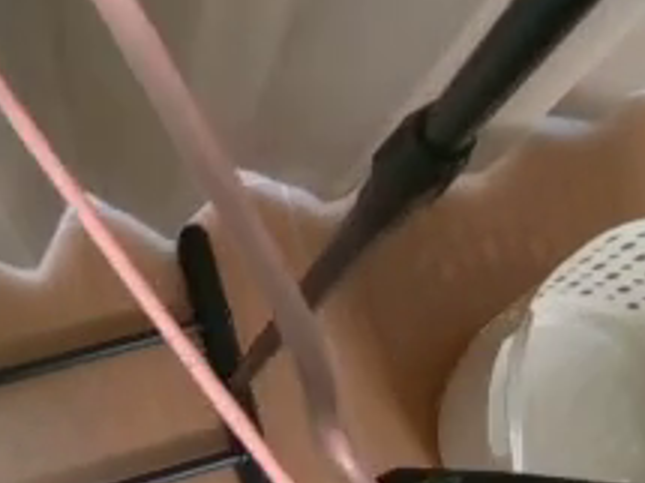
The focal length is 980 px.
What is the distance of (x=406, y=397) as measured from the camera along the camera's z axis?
3.960 ft

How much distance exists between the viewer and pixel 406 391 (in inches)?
47.59

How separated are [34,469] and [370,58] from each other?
0.60 m

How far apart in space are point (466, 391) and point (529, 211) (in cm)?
32.4

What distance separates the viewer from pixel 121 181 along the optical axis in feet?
3.53

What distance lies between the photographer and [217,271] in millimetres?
1184

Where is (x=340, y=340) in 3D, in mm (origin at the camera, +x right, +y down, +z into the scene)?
(26, 126, 1216)

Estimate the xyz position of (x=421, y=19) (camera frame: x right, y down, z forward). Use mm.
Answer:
(82, -178, 815)

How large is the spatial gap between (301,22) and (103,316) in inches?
18.82

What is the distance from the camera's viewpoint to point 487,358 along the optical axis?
1.07m

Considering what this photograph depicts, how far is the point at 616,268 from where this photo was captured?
1103 millimetres

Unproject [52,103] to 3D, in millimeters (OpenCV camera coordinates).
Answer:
(-242, -124, 889)

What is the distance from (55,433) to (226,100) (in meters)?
0.45

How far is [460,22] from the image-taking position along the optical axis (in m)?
0.81

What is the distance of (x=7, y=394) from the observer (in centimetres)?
111.5

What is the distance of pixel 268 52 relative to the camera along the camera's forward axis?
2.972 ft

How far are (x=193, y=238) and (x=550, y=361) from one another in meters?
0.47
